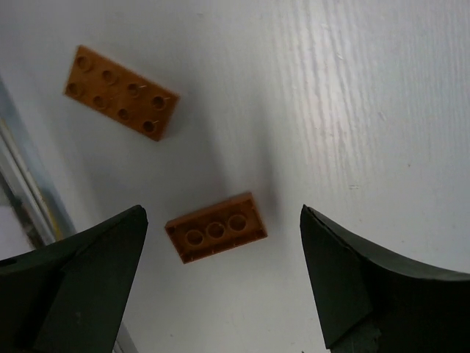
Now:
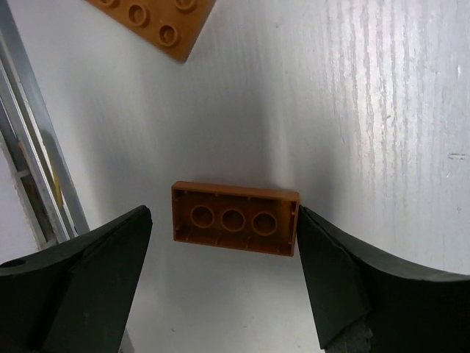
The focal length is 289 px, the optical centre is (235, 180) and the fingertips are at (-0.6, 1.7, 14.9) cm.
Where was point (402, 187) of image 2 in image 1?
[324, 208]
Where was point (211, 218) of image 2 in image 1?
[201, 236]
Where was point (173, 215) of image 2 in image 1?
[175, 247]
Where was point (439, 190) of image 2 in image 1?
[346, 209]
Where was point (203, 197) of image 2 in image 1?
[189, 224]
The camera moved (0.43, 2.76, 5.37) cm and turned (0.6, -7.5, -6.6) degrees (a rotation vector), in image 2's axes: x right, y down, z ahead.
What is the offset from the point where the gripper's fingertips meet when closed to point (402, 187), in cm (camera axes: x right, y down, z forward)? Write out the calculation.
In image 1: (324, 208)
Lens distortion: small
With the camera's turn undone = (324, 208) rotated by (-0.6, 7.5, 6.6) degrees = (363, 225)
Disparity in x = 363 - 402 = -39 px
Pixels from centre = 363 - 235 = 128 px
Depth = (focal length × move right - pixels from centre × move ahead) / disparity = (289 × 0.43 - 128 × 5.37) / (-39) = (124.27 - 687.36) / (-39) = -563.09 / (-39) = 14.4 cm
Right of the camera ≈ 8.5 cm
Down from the camera ≈ 0.3 cm
Offset = (right, down, depth) - fingertips = (8.5, 0.3, 14.4) - (-0.6, 1.7, 14.9) = (9.1, -1.4, -0.5) cm
Between the fingers? no
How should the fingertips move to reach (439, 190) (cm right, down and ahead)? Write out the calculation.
In image 1: (346, 209)
Lens distortion: small
With the camera's turn undone = (346, 209) rotated by (-0.6, 7.5, 6.6) degrees = (387, 230)
Disparity in x = 387 - 439 = -52 px
Pixels from centre = 387 - 235 = 152 px
Depth = (focal length × move right - pixels from centre × move ahead) / disparity = (289 × 0.43 - 152 × 5.37) / (-52) = (124.27 - 816.24) / (-52) = -691.97 / (-52) = 13.3 cm
Right of the camera = (x - centre x) × depth / focal length = (439 - 235) × 13.3 / 289 = 9.4 cm
Down from the camera = (y - centre y) × depth / focal length = (190 - 180) × 13.3 / 289 = 0.5 cm
Offset = (right, down, depth) - fingertips = (9.4, 0.5, 13.3) - (-0.6, 1.7, 14.9) = (10.0, -1.2, -1.6) cm
Between the fingers? no
